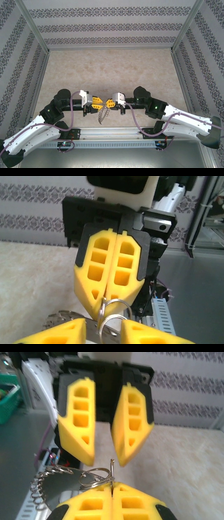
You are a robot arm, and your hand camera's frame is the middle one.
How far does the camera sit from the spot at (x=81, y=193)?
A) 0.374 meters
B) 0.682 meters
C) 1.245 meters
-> B) 0.682 meters
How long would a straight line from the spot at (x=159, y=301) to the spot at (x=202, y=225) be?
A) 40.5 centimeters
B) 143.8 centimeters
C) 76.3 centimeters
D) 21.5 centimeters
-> A) 40.5 centimeters
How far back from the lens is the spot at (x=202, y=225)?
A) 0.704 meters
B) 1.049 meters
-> A) 0.704 meters
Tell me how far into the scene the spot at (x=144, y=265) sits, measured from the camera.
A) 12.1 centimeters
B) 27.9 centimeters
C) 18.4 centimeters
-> A) 12.1 centimeters
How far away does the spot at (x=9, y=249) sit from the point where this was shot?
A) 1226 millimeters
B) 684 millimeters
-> B) 684 millimeters
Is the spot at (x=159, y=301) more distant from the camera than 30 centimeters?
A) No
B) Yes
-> B) Yes
